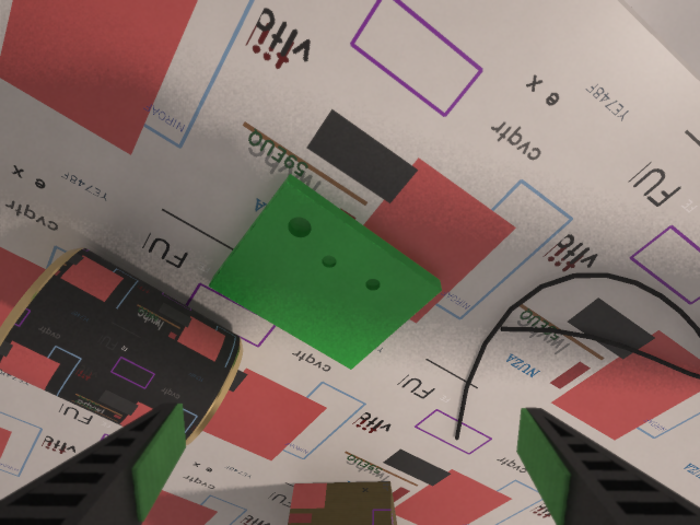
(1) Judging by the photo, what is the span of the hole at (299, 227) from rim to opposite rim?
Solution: 1.2 centimetres
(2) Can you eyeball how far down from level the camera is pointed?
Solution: 56°
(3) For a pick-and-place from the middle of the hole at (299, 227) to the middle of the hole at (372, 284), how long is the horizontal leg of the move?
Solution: 5.4 centimetres
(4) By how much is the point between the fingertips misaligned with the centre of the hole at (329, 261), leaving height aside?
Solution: 3.3 centimetres
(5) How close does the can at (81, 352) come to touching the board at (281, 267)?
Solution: 1.8 centimetres
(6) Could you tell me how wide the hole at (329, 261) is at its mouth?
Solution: 0.8 centimetres
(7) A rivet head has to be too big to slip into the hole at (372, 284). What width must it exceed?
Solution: 0.8 centimetres
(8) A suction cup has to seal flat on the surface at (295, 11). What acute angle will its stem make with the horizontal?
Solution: 90°
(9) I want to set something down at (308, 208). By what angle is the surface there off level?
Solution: 0°
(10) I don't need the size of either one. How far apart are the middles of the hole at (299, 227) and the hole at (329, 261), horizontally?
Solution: 2.6 centimetres
